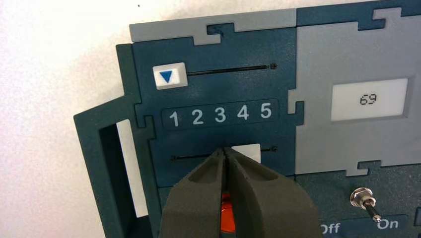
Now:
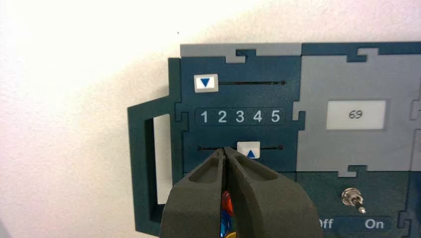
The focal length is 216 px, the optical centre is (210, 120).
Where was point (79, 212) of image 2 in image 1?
[58, 224]
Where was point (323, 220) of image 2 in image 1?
[328, 225]
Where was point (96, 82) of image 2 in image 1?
[47, 77]
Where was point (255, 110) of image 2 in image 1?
[239, 106]
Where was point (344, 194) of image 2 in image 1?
[353, 195]
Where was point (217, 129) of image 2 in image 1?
[192, 133]
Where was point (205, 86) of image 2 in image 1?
[167, 82]
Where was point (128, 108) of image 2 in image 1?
[75, 117]
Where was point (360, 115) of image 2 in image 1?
[374, 100]
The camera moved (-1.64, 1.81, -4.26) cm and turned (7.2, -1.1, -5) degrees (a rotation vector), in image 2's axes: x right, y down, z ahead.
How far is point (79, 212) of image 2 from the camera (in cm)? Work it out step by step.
In image 1: (58, 224)
Lens distortion: small
Corrected for the turn = (58, 224) rotated by (-7.2, 1.1, 5) degrees = (44, 243)
Parallax in x = 44 − 79 = -35 px
Pixels from centre = 44 − 210 = -166 px
Depth = (focal length × move right − pixels from centre × move ahead) / parallax = (216 × (-1.64) − (-166) × (-4.26)) / (-35) = (-354.24 − 707.16) / (-35) = -1061.4 / (-35) = 30.3 cm
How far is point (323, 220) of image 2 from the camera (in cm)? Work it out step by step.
In image 1: (328, 225)
Lens distortion: small
Corrected for the turn = (328, 225) rotated by (-7.2, 1.1, 5) degrees = (331, 274)
Parallax in y = 274 − 220 = 54 px
Pixels from centre = 274 − 120 = 154 px
Depth = (focal length × move down − pixels from centre × move ahead) / parallax = (216 × 1.81 − 154 × (-4.26)) / 54 = (390.96 − (-656.04)) / 54 = 1047 / 54 = 19.4 cm
